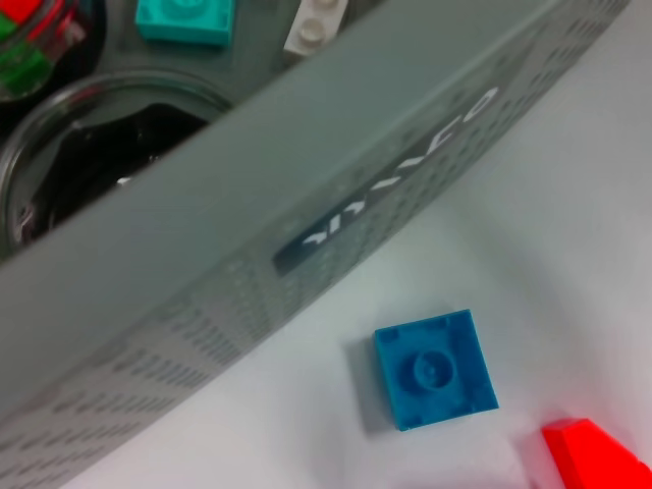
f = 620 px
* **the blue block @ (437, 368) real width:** 3.2 centimeters
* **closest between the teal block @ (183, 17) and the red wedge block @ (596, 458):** The red wedge block
